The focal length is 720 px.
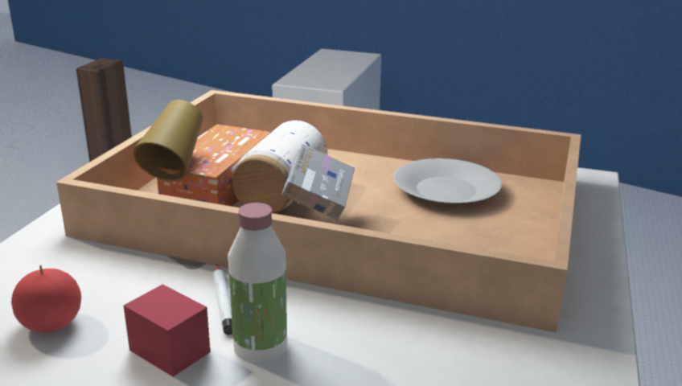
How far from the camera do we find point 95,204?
0.88 metres

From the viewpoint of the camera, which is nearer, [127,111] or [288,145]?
[288,145]

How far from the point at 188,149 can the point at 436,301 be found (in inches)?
14.59

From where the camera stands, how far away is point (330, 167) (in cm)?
93.1

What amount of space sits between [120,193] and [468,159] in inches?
20.75

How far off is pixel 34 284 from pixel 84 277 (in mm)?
121

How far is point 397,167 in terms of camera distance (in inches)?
44.02

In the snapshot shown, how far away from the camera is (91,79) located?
2.50 meters

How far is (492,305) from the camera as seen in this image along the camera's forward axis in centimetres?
75.5

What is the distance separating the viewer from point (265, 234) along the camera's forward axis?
2.137 ft

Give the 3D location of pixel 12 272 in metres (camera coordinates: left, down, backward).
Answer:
(0.379, 0.091, -0.834)

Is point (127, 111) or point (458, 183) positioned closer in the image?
point (458, 183)

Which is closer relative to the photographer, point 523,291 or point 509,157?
point 523,291

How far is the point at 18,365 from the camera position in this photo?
0.69 metres

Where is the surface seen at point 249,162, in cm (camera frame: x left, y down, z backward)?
(11.7, -4.0, -93.0)

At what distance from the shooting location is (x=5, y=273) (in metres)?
0.83

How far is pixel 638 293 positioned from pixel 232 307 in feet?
6.97
